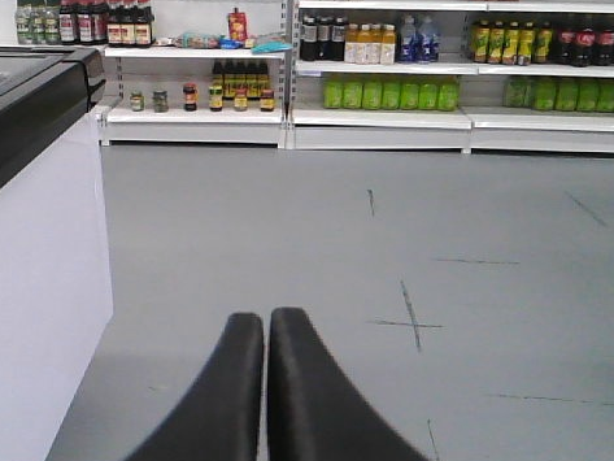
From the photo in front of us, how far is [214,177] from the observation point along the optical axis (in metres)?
2.817

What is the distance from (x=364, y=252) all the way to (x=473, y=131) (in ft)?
4.326

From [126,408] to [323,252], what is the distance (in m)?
0.941

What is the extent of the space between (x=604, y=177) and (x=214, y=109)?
1.878 metres

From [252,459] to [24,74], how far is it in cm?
87.7

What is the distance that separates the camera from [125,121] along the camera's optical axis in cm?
315.2

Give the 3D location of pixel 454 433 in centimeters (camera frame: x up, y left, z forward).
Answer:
(-44.2, -32.1, 146.5)

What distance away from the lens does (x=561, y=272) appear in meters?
2.171

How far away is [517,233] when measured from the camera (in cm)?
242.8

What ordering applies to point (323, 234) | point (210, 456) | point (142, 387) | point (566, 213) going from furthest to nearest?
1. point (566, 213)
2. point (323, 234)
3. point (142, 387)
4. point (210, 456)

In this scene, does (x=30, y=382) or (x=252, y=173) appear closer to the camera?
(x=30, y=382)

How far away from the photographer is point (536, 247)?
2.330 m

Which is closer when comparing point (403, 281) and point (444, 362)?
point (444, 362)

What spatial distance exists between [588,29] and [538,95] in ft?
1.275

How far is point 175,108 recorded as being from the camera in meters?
3.351

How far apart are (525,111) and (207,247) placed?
208.1cm

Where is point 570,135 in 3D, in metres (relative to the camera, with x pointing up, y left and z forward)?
(0.472, -1.297, 3.257)

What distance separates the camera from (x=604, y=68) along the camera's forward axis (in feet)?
10.620

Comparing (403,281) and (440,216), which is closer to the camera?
(403,281)

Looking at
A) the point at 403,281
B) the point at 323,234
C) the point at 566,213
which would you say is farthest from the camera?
the point at 566,213

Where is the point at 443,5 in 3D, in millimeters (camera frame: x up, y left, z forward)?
(1073, -648, 3061)

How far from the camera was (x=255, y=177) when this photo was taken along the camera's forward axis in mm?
2835

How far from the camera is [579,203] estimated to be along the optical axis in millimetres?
2714
